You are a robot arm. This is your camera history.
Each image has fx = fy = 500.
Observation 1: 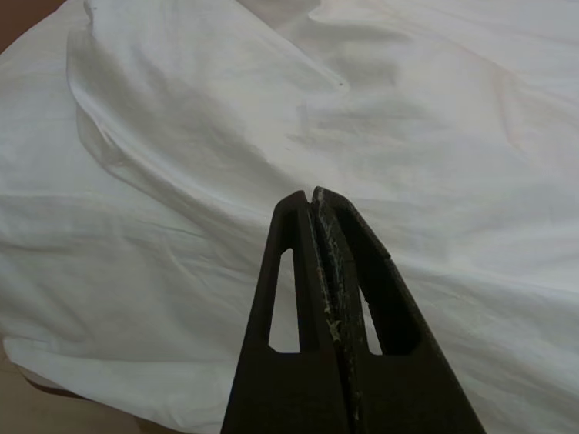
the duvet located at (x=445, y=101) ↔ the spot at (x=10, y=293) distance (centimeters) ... 46.2
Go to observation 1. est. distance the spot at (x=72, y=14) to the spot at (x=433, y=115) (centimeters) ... 54.4
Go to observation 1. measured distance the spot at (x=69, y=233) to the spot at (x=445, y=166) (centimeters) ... 33.2
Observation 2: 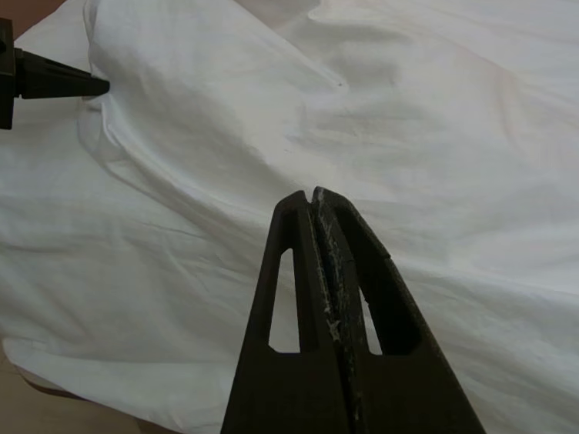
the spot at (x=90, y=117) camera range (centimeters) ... 43.8
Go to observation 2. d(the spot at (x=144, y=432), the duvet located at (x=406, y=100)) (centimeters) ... 73.7
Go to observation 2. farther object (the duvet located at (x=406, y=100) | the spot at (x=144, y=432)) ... spot at (x=144, y=432)
